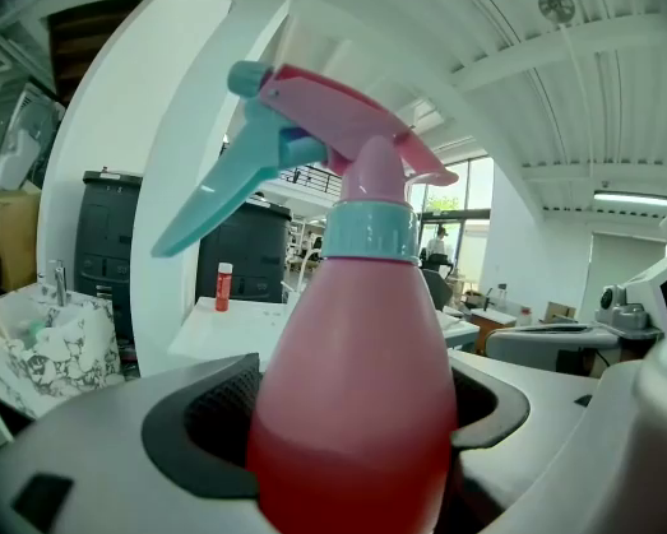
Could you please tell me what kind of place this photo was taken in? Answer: It is a bright indoor workspace with white walls and a high white ceiling.
Which is further into the scene, the spot at pixel [274, 189] or the spot at pixel [494, 283]? Answer: Looks like the spot at pixel [274, 189].
Is the distance from the camera to the spot at pixel [318, 184] smaller than the distance from the camera to the spot at pixel [228, 221]? Return a boolean. Answer: False
Which of the spot at pixel [486, 187] and the pink spray bottle @ [353, 412] is at the front, depth-wise? Answer: The pink spray bottle @ [353, 412] is nearer.
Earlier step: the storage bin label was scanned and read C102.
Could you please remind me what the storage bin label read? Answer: It read C102.
camera distance: the spot at pixel [213, 346] less than the spot at pixel [304, 216]? Return a boolean. Answer: True
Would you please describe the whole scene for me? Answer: A pink spray bottle with a pink and light teal trigger head stands close to the camera, between the grey and black parts of what looks like a gripper. Behind it is a bright room with white tables, large dark containers and a sink with a marble-like pattern on the left. Large windows and some equipment can be seen further back on the right.
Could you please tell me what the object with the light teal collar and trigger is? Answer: A pink spray bottle.
